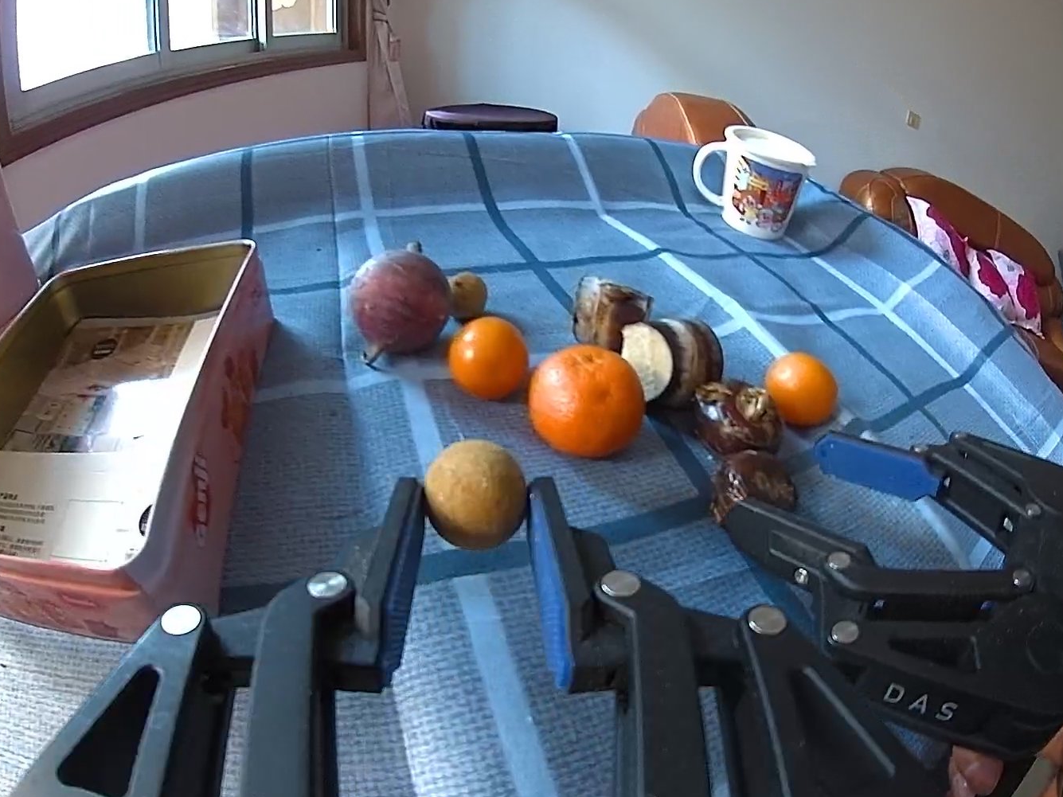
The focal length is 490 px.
- Depth to the round tan fruit at (477, 491), please. In inches, please. Return JSON.
- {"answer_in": 4.2}
- How wide should I open the fingers to get around the round tan fruit at (477, 491) in inches? Return JSON.
- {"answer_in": 0.9}
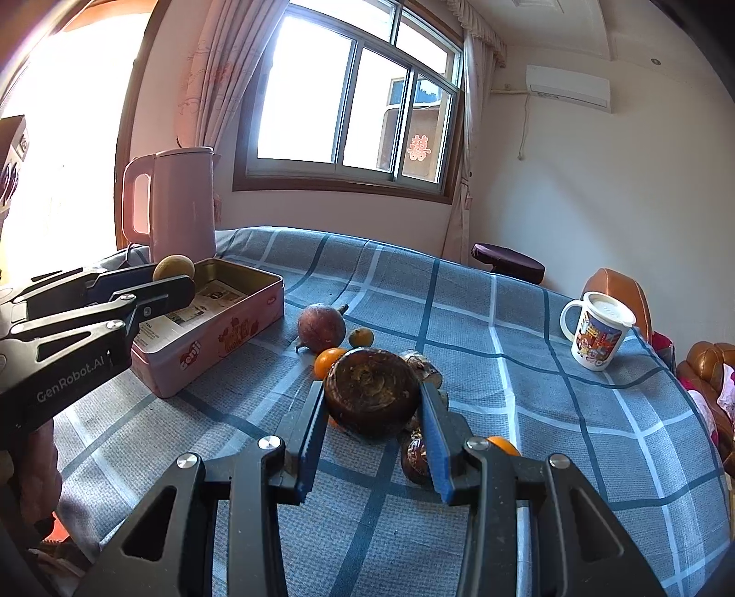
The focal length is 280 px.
- Depth to the dark brown wrinkled fruit at (371, 388), please. In inches, please. Return JSON.
- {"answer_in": 4.2}
- How wide should I open the fingers to get around the dark brown wrinkled fruit at (371, 388) in inches? Return JSON.
- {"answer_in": 1.5}
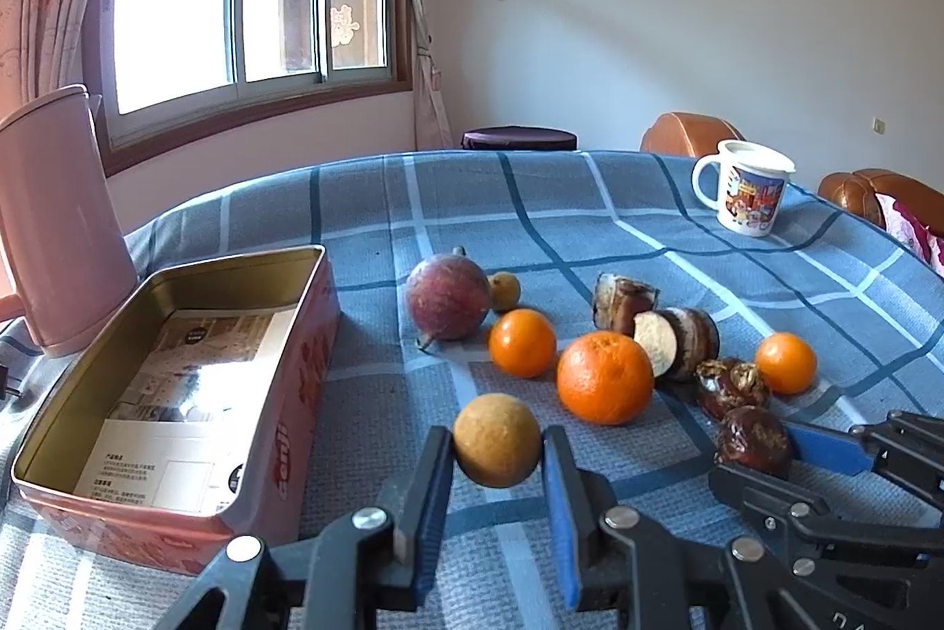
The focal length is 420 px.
- Depth to the round tan fruit at (498, 438), please. In inches, please. Return JSON.
- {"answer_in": 4.2}
- How wide should I open the fingers to get around the purple-red fruit at (448, 298) in inches? Return JSON.
- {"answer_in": 1.9}
